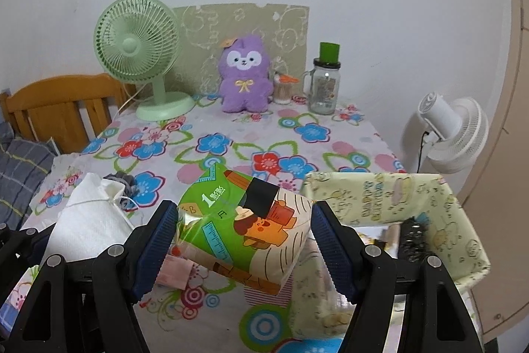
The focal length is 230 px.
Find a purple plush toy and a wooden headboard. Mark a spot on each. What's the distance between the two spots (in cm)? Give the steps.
Purple plush toy: pixel (243, 76), depth ≈ 55.9 cm
Wooden headboard: pixel (59, 102), depth ≈ 70.0 cm
Difference in the image plane ≈ 75.0 cm
Depth difference = 70.0 - 55.9 = 14.1 cm
Straight-line distance = sqrt(difference in the image plane^2 + depth difference^2) = sqrt(75.0^2 + 14.1^2) = 76.3 cm
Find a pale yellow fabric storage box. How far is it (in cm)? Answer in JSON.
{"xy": [401, 202], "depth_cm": 23.2}
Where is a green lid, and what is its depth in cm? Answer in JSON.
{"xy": [329, 53], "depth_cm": 50.0}
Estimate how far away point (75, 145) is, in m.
0.81
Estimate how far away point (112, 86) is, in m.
0.66
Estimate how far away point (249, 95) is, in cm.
56.5
